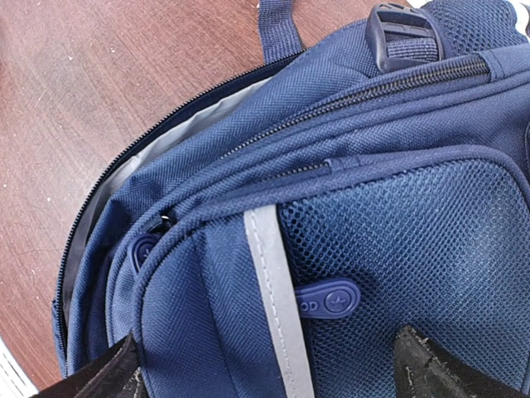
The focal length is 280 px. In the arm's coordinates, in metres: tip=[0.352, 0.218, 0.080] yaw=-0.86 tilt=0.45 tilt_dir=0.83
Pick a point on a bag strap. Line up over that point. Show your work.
Bag strap: at (278, 33)
Where the gripper would land: (273, 347)
Gap right in the image ≈ 0.003 m
Gap up in the image ≈ 0.161 m
Image right, in the arm's axes = (cos(yaw), sin(yaw)) = (cos(-0.86), sin(-0.86)) = (0.652, -0.758)
Image up, in the arm's axes = (-sin(yaw), cos(yaw)) = (0.758, 0.652)
Move = gap right × image right + gap up × image up = 0.003 × (0.652, -0.758) + 0.161 × (0.758, 0.652) = (0.124, 0.103) m
Goal = tip + move = (0.352, 0.218) + (0.124, 0.103) = (0.476, 0.321) m
Length of the move = √(0.124² + 0.103²) = 0.161 m
Lined up to begin with (within 0.02 m)? 0.161 ≥ 0.02, so no
